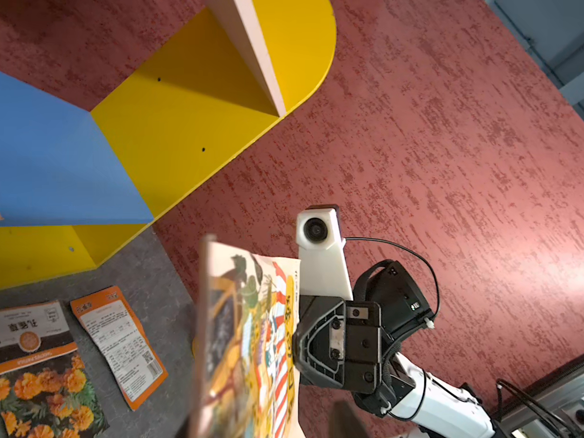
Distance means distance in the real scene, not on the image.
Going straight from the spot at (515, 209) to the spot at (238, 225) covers 25.3 inches.
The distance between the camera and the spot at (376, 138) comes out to 31.4 inches.
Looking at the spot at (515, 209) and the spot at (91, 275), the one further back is the spot at (515, 209).
